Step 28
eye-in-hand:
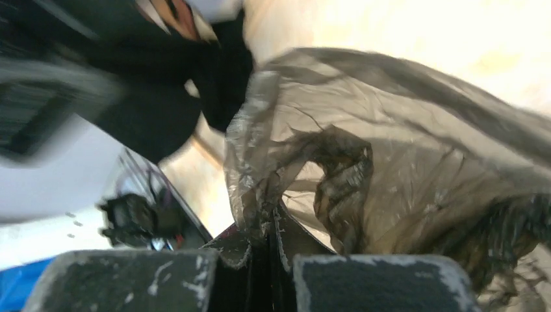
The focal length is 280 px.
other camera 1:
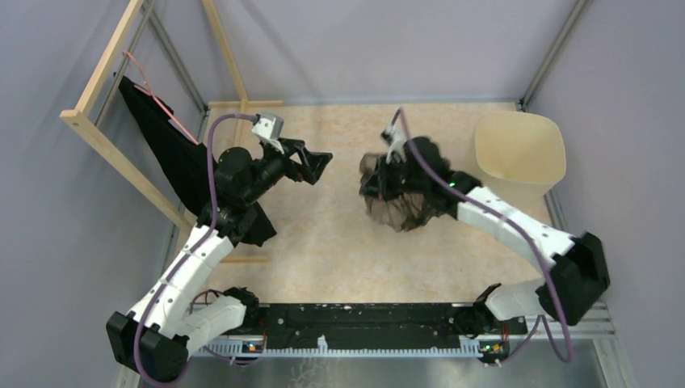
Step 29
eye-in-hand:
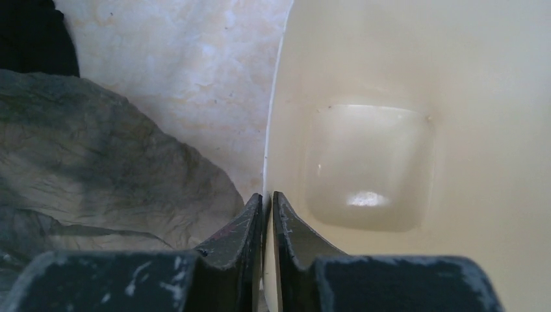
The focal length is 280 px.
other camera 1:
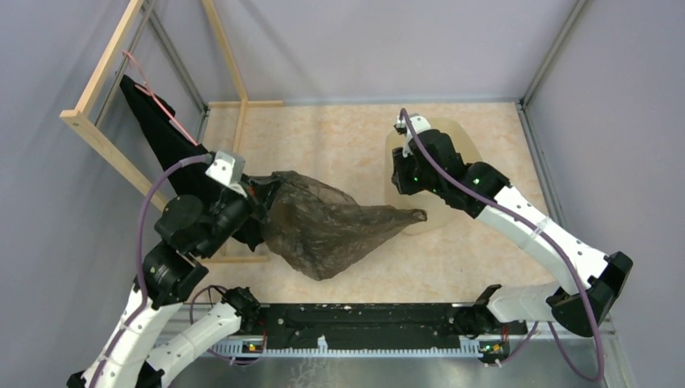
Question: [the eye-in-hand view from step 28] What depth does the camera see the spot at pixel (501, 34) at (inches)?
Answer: 13.1 inches

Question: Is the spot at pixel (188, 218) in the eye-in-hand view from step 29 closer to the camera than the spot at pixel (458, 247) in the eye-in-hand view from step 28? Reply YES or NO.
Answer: NO

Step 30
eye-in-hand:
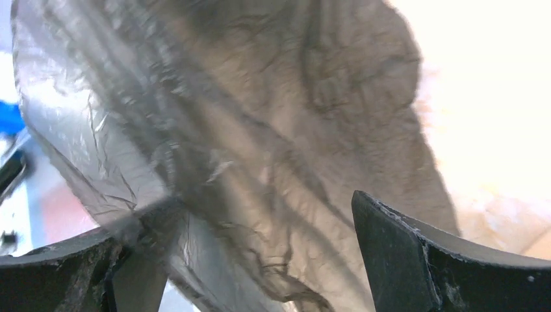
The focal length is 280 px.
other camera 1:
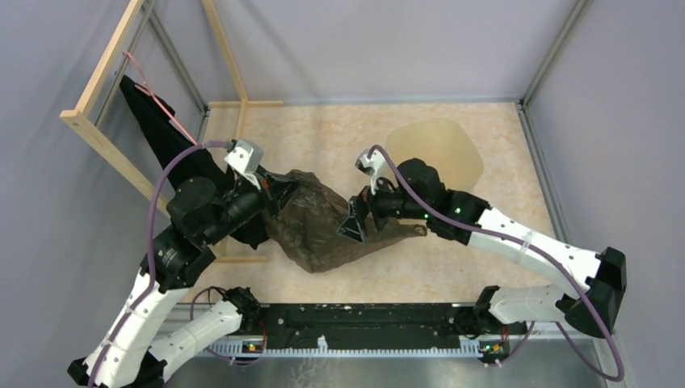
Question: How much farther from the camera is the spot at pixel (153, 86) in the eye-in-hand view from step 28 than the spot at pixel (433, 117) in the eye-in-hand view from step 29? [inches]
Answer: 2.1 inches

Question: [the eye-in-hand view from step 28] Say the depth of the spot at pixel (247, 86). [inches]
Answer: 20.7 inches

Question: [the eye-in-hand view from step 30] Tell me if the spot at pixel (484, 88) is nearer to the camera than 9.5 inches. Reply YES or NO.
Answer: NO

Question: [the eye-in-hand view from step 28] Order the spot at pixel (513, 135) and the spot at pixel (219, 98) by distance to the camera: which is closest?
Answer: the spot at pixel (513, 135)

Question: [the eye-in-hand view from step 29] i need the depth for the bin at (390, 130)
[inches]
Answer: 14.4 inches

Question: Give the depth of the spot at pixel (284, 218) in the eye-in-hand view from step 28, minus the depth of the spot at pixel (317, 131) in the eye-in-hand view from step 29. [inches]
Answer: -10.9 inches

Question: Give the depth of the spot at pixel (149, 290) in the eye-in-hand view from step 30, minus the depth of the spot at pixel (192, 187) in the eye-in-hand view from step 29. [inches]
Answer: -10.6 inches

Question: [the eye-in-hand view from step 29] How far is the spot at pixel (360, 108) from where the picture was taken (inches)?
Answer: 14.5 inches

